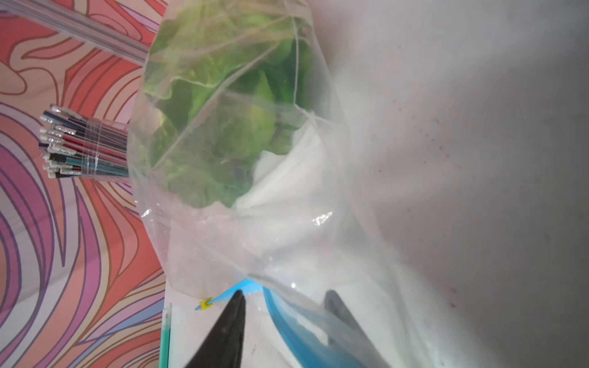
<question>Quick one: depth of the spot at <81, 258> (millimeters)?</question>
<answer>Approximately 417 millimeters.</answer>
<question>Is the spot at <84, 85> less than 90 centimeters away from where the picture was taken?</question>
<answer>Yes</answer>
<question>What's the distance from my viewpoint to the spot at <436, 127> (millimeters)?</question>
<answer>Close to 103 millimeters.</answer>
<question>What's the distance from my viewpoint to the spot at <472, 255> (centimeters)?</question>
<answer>9.1 centimeters or so.</answer>
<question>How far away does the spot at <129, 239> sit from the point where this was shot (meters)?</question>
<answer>It's about 0.470 meters away.</answer>
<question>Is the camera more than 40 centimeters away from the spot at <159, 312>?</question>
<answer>Yes</answer>
